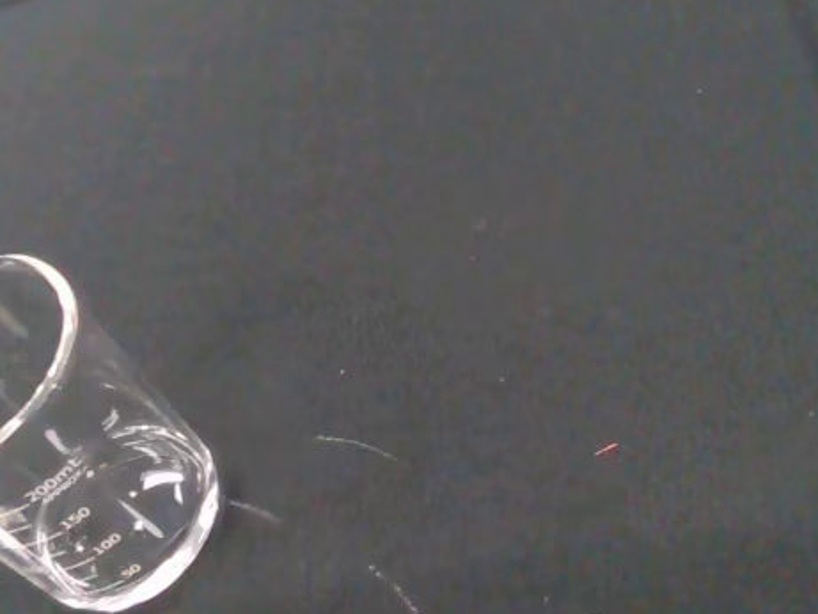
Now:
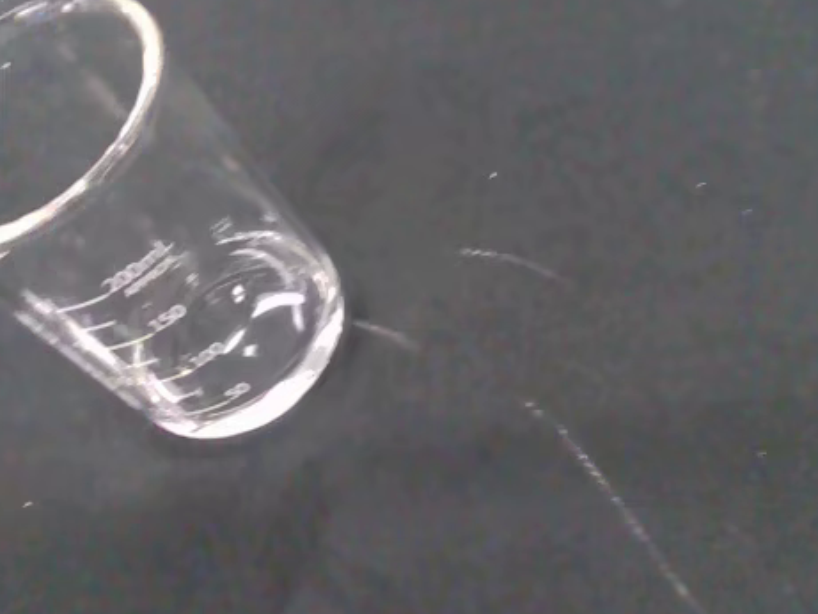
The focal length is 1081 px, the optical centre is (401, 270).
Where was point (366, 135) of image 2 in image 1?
[235, 337]
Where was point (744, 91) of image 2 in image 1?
[531, 304]
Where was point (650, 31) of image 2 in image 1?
[460, 252]
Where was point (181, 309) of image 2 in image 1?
[87, 510]
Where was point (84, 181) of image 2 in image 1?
[18, 419]
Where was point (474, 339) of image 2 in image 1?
[327, 514]
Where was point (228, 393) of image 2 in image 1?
[123, 573]
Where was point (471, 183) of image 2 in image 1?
[322, 379]
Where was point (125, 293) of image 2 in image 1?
[42, 502]
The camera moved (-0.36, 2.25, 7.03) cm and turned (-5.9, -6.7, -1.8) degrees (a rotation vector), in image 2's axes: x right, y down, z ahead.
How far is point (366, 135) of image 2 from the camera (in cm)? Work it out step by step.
In image 1: (235, 337)
Lens distortion: small
With the camera's turn undone = (235, 337) rotated by (5.9, 6.7, 1.8) degrees = (363, 222)
Shift in y = 222 − 135 = 87 px
Pixels from centre = 222 − 270 = -48 px
Depth = (focal length × move down − pixels from centre × move ahead) / shift = (1081 × 2.25 − (-48) × 7.03) / 87 = (2432.25 − (-337.44)) / 87 = 2769.69 / 87 = 31.8 cm
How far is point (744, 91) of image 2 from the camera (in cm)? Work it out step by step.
In image 1: (531, 304)
Lens distortion: small
With the camera's turn undone = (531, 304) rotated by (5.9, 6.7, 1.8) degrees = (663, 198)
Shift in y = 198 − 91 = 107 px
Pixels from centre = 198 − 270 = -72 px
Depth = (focal length × move down − pixels from centre × move ahead) / shift = (1081 × 2.25 − (-72) × 7.03) / 107 = (2432.25 − (-506.16)) / 107 = 2938.41 / 107 = 27.5 cm
